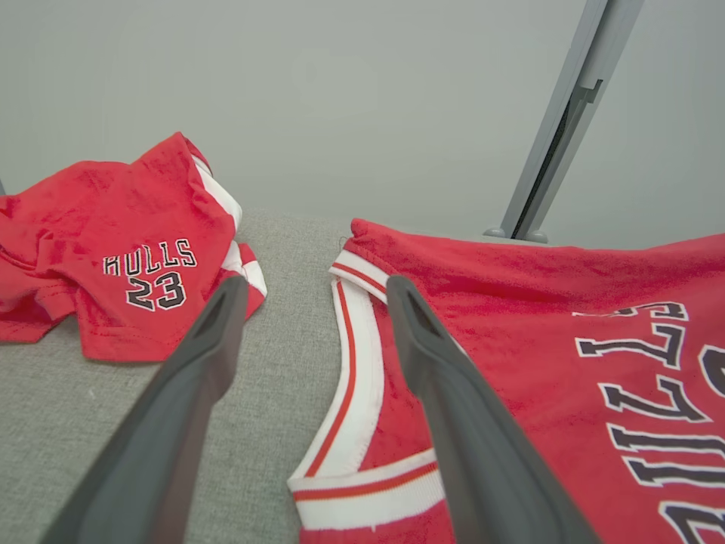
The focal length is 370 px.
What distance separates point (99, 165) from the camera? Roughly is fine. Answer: Approximately 30 centimeters
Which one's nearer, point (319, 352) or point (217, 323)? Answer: Point (217, 323)
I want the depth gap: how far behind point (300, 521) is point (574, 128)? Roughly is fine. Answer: Approximately 50 centimeters
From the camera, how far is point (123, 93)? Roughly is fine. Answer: Approximately 58 centimeters
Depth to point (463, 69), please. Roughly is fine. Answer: Approximately 57 centimeters
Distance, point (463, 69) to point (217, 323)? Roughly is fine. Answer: Approximately 61 centimeters
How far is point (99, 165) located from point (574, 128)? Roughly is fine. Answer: Approximately 67 centimeters
